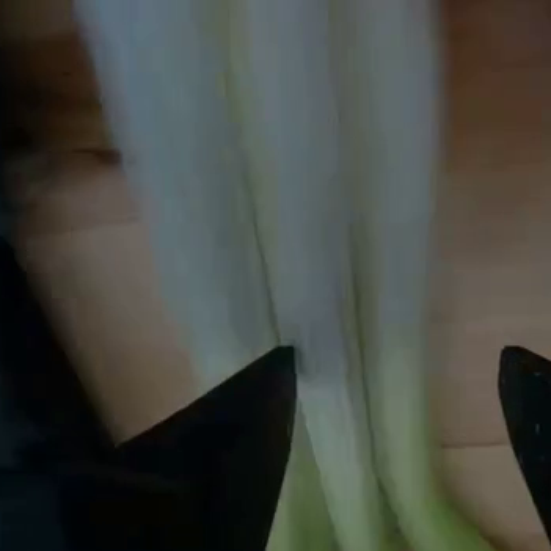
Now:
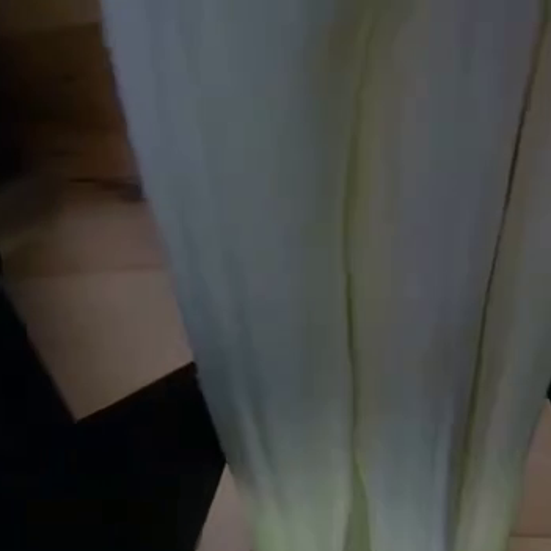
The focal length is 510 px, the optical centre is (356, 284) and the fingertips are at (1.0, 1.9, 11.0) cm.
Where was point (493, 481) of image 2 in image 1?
[393, 362]
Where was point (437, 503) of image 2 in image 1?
[341, 384]
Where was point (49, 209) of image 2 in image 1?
[52, 176]
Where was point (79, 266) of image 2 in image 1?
[74, 223]
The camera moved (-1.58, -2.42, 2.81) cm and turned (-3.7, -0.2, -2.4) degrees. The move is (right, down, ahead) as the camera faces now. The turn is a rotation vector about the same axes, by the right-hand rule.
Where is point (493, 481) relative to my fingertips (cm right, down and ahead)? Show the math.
In image 1: (393, 362)
Lens distortion: small
With the camera's turn undone = (393, 362) rotated by (3.7, 0.2, 2.4) degrees = (392, 330)
Shift in y = 330 − 481 = -151 px
Pixels from centre = 330 − 284 = 46 px
Depth = (focal length × move down − pixels from centre × move ahead) / shift = (510 × (-2.42) − 46 × 2.81) / (-151) = (-1234.2 − 129.26) / (-151) = -1363.46 / (-151) = 9.0 cm
Right of the camera = (x − centre x) × depth / focal length = (493 − 356) × 9.0 / 510 = 2.4 cm
Down from the camera = (y − centre y) × depth / focal length = (481 − 284) × 9.0 / 510 = 3.5 cm
From the fingertips = (right, down, depth) − fingertips = (2.4, 3.5, 9.0) − (1.0, 1.9, 11.0) = (1.4, 1.6, -2.0) cm
Between the fingers? yes
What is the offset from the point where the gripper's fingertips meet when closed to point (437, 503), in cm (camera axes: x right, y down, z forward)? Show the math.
In image 1: (341, 384)
Lens distortion: small
With the camera's turn undone = (341, 384) rotated by (3.7, 0.2, 2.4) degrees = (339, 350)
Shift in y = 350 − 503 = -153 px
Pixels from centre = 350 − 284 = 66 px
Depth = (focal length × move down − pixels from centre × move ahead) / shift = (510 × (-2.42) − 66 × 2.81) / (-153) = (-1234.2 − 185.46) / (-153) = -1419.66 / (-153) = 9.3 cm
Right of the camera = (x − centre x) × depth / focal length = (437 − 356) × 9.3 / 510 = 1.5 cm
Down from the camera = (y − centre y) × depth / focal length = (503 − 284) × 9.3 / 510 = 4.0 cm
From the fingertips = (right, down, depth) − fingertips = (1.5, 4.0, 9.3) − (1.0, 1.9, 11.0) = (0.5, 2.1, -1.7) cm
Between the fingers? maybe
